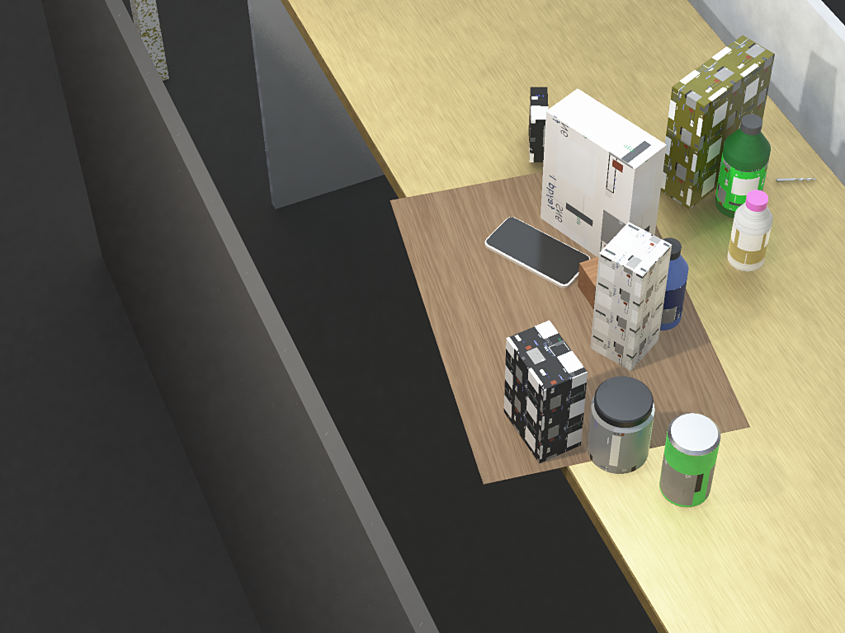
What distance is the bottle at (742, 165) from the camera at?
Options: 8.0 feet | 11.8 feet

8.0 feet

From the camera's point of view, is the phone at (536, 251) or the spot at (62, 256) farther away?
Options: the phone at (536, 251) | the spot at (62, 256)

the spot at (62, 256)

Any idea how far the spot at (682, 118) is from the jar at (620, 424)?
Options: 1.0 feet | 1.7 feet

1.7 feet

what's the real distance the spot at (543, 88) to the bottle at (742, 165)
Options: 1.6 feet | 1.1 feet | 0.5 feet | 0.7 feet

1.1 feet

So how far away from us is the jar at (620, 424) in this picture?
Options: 7.0 feet | 33.1 feet | 15.2 feet

7.0 feet

Can you tell if the box at (630, 295) is closer to the camera than the spot at (398, 492)?
Options: Yes | No

Yes

Determine the distance from the box at (630, 295) to the phone at (536, 251).
Options: 1.4 feet | 0.9 feet | 0.6 feet

0.9 feet

